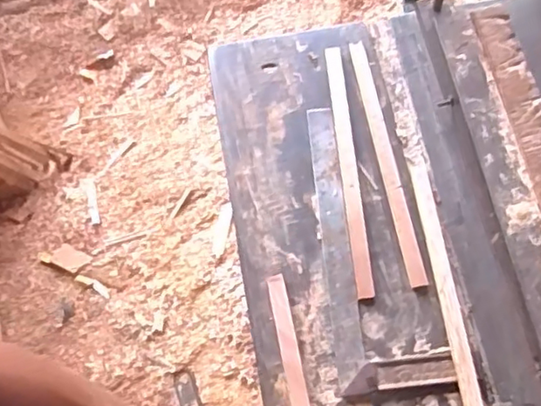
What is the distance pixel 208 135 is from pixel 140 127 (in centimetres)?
17.4

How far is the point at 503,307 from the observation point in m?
0.579

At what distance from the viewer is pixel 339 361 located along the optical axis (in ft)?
1.902

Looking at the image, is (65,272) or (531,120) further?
(65,272)

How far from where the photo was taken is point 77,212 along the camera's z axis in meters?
1.443

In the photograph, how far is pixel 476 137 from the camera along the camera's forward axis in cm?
61.2

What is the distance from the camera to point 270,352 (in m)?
0.591

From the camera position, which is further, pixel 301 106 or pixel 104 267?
pixel 104 267

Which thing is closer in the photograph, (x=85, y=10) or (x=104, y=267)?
(x=104, y=267)

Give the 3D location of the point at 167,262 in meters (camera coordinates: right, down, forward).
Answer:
(-0.222, 0.128, 1.362)

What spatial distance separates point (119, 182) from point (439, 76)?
3.191ft

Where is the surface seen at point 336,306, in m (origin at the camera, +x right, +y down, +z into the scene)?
(0.064, 0.101, 0.600)

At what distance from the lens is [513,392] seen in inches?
21.98

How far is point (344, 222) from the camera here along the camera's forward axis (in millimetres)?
629

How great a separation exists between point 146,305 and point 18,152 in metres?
0.453

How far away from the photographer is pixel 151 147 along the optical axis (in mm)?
1518

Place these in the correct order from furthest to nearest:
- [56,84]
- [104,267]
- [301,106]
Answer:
[56,84] → [104,267] → [301,106]

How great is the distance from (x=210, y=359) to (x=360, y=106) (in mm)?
755

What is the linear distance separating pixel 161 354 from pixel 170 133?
20.93 inches

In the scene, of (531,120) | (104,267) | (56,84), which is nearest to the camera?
(531,120)

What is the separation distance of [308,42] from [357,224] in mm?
235

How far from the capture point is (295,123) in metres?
0.679

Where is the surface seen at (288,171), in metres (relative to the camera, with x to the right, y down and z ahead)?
(0.019, -0.033, 0.660)
